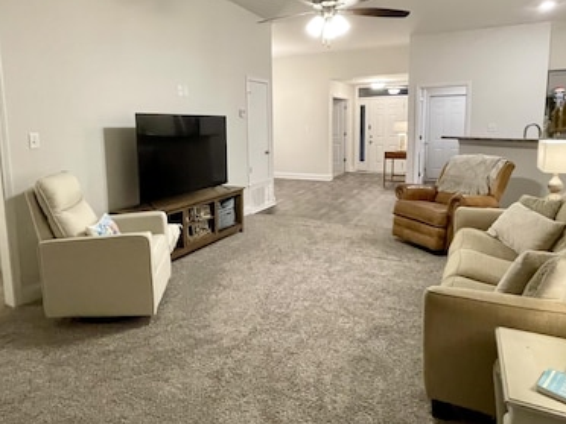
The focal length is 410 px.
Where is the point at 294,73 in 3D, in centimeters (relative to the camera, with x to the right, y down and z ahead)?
(25, -313, 903)

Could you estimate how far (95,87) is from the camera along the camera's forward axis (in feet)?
11.2

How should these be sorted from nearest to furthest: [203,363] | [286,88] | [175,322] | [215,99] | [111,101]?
[203,363], [175,322], [111,101], [215,99], [286,88]

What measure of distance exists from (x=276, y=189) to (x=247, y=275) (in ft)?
15.0

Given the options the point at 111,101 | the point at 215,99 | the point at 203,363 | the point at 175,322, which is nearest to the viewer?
the point at 203,363

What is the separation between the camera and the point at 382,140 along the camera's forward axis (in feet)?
34.4

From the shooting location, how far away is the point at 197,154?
4323 mm

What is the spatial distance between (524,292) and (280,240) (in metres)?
2.92

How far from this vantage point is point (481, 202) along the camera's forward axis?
3893 mm

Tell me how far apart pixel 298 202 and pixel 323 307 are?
384cm

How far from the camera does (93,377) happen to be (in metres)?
2.19

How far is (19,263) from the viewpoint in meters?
3.00

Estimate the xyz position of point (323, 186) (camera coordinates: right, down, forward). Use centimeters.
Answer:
(80, -55, 837)

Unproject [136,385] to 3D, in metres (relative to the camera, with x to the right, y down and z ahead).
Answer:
(-0.75, 0.87, 2.14)

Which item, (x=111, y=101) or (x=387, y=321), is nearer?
(x=387, y=321)

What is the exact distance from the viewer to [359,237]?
15.4 feet

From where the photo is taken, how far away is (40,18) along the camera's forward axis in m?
2.91

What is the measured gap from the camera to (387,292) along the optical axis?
3238mm

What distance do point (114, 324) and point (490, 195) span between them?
3.63m

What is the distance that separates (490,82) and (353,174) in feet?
13.0

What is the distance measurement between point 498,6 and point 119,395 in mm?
6245

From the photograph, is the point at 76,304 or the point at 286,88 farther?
the point at 286,88

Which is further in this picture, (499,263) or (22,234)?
(22,234)
